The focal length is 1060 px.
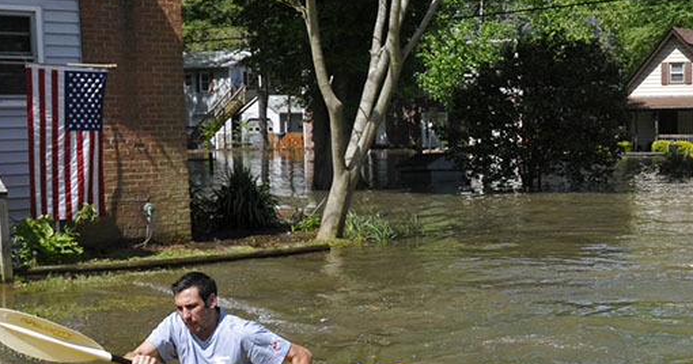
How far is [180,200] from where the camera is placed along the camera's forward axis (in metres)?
16.2

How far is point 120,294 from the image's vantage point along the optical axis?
12.6m

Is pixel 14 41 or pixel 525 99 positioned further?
pixel 525 99

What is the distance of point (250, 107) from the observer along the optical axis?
199 ft

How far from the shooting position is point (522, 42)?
2730cm

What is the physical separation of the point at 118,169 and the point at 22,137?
131 centimetres

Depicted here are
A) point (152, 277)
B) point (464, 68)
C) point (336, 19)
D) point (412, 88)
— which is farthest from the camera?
point (412, 88)

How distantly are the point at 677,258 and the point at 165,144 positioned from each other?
757cm

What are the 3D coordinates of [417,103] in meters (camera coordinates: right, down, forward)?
(3.38, -3.67, 49.93)

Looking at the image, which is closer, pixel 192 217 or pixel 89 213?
pixel 89 213

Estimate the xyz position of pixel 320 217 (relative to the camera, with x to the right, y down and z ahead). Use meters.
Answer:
(-0.44, 0.64, 19.15)

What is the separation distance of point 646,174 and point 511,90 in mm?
8234

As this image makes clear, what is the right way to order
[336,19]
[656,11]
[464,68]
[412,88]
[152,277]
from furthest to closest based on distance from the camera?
[656,11], [412,88], [464,68], [336,19], [152,277]

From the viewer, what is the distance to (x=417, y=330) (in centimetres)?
1065

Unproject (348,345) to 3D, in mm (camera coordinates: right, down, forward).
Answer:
(31, 1552, 10150)

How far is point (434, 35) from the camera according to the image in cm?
3319

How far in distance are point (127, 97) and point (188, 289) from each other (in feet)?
30.3

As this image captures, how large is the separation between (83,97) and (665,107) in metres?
36.8

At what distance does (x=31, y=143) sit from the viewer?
46.8 ft

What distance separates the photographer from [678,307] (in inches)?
442

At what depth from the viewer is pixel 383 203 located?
84.0ft

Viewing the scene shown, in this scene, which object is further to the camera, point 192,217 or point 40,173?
point 192,217

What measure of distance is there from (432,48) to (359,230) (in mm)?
16120
